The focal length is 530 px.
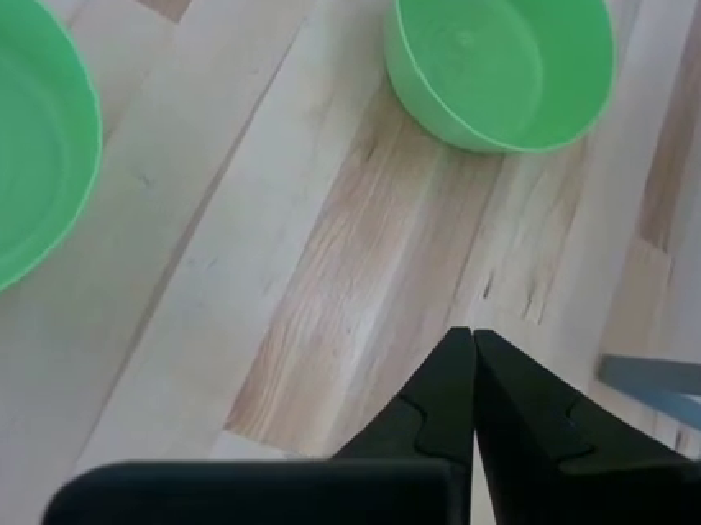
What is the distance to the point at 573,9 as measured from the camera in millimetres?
254

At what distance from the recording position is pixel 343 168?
0.821 feet

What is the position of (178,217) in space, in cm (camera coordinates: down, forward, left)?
(-1.8, 22.8, 6.9)

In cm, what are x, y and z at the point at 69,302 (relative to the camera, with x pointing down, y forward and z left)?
(1.5, 21.4, 10.4)

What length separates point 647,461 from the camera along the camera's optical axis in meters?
0.052

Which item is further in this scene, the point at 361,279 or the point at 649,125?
the point at 649,125

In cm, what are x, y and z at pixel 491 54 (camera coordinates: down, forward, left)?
(-11.1, 27.5, -7.5)

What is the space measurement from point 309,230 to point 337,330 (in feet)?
0.153

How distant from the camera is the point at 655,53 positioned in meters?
0.320

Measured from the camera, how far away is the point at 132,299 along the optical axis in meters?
0.220

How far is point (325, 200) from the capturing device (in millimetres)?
247

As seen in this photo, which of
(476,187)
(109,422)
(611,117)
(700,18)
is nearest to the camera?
(109,422)

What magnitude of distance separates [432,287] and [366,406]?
64mm

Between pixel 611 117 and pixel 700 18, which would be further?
pixel 700 18

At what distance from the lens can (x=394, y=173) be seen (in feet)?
0.846

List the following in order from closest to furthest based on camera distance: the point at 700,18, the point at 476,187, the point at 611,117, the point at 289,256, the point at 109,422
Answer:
the point at 109,422, the point at 289,256, the point at 476,187, the point at 611,117, the point at 700,18

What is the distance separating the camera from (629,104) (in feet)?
1.014

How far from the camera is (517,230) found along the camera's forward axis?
276mm

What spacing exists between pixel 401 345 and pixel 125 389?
11.6cm

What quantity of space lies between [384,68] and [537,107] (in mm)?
82

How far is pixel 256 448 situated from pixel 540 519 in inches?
7.23

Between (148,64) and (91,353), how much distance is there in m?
0.117

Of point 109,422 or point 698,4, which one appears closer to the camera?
point 109,422
